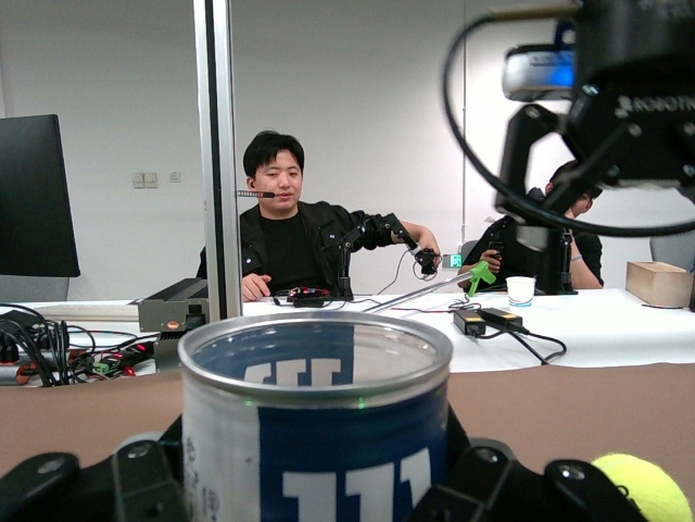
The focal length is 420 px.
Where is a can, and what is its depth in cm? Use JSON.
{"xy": [315, 410], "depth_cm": 9.1}
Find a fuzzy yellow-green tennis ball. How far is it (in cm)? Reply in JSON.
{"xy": [641, 479], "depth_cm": 29.2}
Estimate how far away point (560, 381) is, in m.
0.609
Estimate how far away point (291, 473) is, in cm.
9.1
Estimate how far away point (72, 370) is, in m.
0.663
